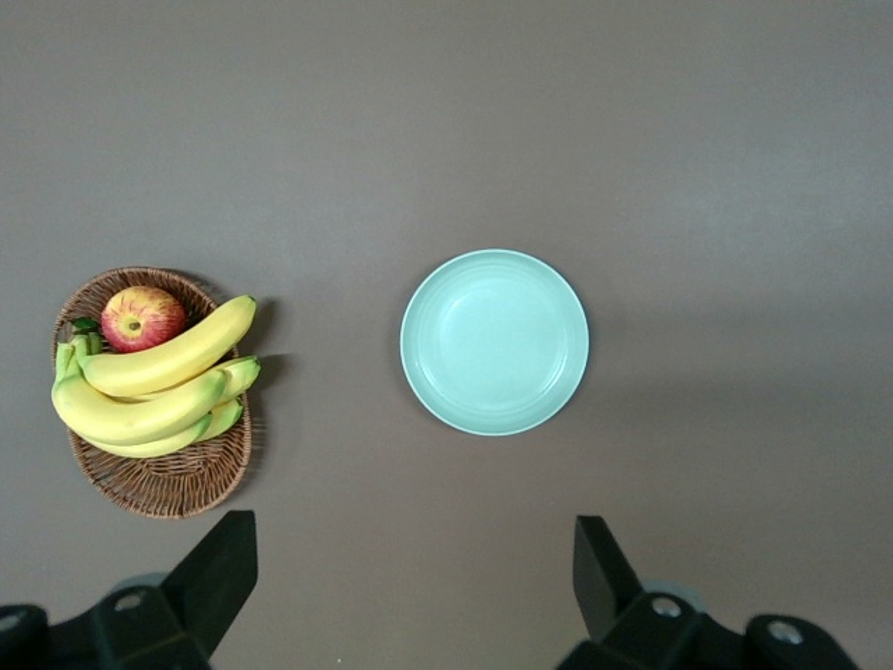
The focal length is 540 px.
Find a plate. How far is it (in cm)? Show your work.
Pixel: (494, 334)
Edges: (401, 341), (588, 341)
Apparent size = 588 - 401 = 187 px
Physical size: about 19.7 cm
Distance = focal length * physical size / apparent size = 540 * 19.7 / 187 = 56.9 cm
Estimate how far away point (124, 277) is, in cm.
56.5
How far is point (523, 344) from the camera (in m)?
0.587
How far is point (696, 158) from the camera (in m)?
0.561
